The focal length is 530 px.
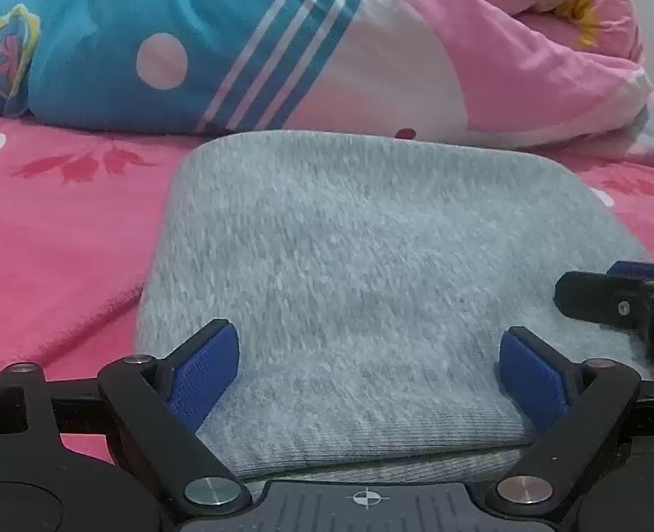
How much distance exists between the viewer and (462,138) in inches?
22.29

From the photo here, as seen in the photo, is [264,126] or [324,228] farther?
[264,126]

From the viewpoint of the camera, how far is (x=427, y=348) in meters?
0.166

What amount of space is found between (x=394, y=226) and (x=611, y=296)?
0.096 metres

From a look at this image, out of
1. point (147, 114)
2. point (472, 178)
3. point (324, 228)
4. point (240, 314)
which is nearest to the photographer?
point (240, 314)

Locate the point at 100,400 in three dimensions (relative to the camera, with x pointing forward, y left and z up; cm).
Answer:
(8.9, 4.2, -2.6)

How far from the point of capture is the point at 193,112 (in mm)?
527

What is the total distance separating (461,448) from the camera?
130 mm

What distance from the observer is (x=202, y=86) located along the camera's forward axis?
50.7 cm

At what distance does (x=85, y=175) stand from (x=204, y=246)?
0.949 feet

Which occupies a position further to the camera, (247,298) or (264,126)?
(264,126)

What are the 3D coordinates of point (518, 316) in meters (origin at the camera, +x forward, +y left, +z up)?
(0.185, -0.070, -0.020)

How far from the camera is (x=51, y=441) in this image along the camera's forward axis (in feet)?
0.235

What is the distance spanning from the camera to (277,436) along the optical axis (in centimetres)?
13.4

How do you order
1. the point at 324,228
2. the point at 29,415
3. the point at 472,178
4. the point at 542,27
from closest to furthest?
1. the point at 29,415
2. the point at 324,228
3. the point at 472,178
4. the point at 542,27

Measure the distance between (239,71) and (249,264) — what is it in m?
0.358

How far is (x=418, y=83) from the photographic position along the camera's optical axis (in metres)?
0.514

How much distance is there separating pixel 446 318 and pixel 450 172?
0.120 metres

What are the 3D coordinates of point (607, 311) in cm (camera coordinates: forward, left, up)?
(17.2, -10.1, -1.8)

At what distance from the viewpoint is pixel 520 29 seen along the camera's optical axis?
1.657 ft

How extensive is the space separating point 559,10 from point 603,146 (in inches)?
9.35

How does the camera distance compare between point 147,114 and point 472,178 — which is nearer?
point 472,178

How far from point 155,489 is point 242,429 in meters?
0.069
